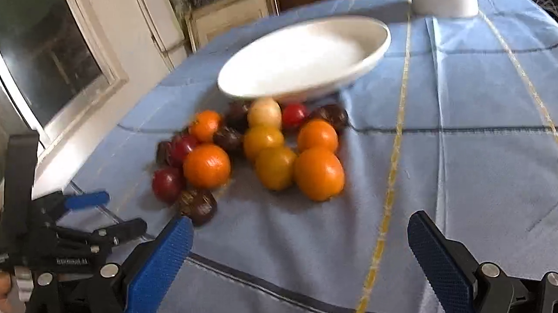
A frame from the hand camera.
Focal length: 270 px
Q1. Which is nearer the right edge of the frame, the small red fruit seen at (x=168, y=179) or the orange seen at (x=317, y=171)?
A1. the orange

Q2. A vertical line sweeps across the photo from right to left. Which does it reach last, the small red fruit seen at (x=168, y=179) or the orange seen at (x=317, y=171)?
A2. the small red fruit

